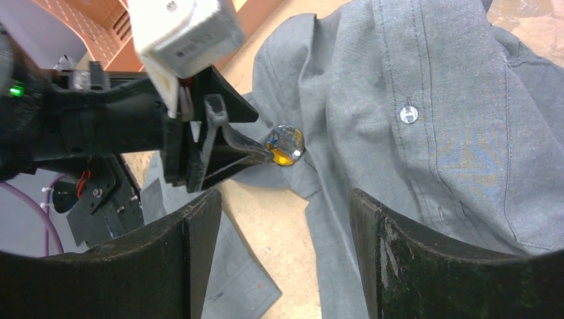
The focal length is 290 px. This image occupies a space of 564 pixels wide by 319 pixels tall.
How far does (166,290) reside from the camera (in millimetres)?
83

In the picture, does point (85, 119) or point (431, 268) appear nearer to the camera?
point (431, 268)

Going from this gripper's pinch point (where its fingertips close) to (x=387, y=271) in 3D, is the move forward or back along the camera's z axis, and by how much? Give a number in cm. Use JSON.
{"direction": "back", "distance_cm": 5.6}

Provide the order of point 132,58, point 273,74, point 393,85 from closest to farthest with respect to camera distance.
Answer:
point 393,85 → point 273,74 → point 132,58

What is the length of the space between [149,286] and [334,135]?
180 mm

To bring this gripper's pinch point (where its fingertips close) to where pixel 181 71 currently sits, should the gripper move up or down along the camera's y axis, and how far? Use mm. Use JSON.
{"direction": "up", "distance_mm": 64}

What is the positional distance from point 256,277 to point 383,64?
23.2 centimetres

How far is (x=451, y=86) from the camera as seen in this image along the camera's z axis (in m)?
0.18

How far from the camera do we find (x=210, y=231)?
0.13 meters

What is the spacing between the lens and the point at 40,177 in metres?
0.53

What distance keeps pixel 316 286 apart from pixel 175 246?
0.21m

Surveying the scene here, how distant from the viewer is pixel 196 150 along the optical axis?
0.21m

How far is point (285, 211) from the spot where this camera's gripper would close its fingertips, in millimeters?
160

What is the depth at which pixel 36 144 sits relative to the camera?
0.547 ft

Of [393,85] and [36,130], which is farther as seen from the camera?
[393,85]

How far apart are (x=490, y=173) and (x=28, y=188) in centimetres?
71.0

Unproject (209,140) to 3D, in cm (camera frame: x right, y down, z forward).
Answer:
(-5.0, -1.5, 18.6)

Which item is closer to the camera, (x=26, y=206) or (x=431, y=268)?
(x=431, y=268)

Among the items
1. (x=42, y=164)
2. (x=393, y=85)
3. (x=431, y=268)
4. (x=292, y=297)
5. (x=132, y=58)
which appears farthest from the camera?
(x=42, y=164)

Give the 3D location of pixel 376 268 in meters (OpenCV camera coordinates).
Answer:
(0.032, 0.037, 0.104)

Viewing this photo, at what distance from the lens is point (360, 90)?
0.22 metres

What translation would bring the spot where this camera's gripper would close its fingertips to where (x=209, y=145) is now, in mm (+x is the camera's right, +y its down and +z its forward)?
(-50, -28, 40)

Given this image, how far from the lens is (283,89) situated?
31.2cm

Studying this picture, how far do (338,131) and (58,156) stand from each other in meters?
0.19

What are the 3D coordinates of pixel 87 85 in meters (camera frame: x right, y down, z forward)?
(-0.121, -0.048, 0.173)

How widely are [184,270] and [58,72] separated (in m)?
0.16

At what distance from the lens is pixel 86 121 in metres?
0.17
